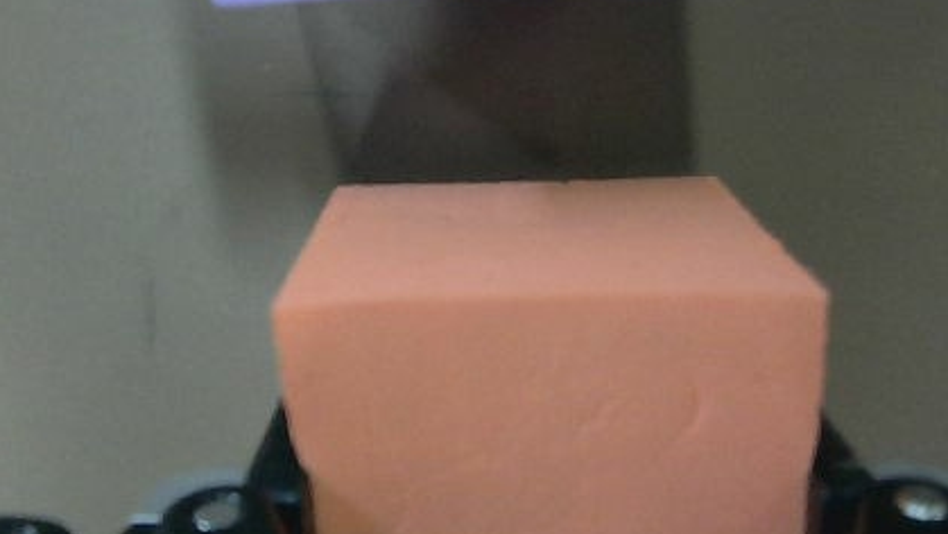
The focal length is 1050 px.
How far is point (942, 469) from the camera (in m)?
0.188
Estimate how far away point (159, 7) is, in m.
0.181
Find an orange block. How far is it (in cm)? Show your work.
Pixel: (553, 383)
Opposite edges: (295, 436), (815, 436)
Size in pixels = 815 - 295 = 520 px
Physical size: about 5.9 cm
Distance = focal length * physical size / size in pixels = 1050 * 5.9 / 520 = 11.9 cm
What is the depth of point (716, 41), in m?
0.176
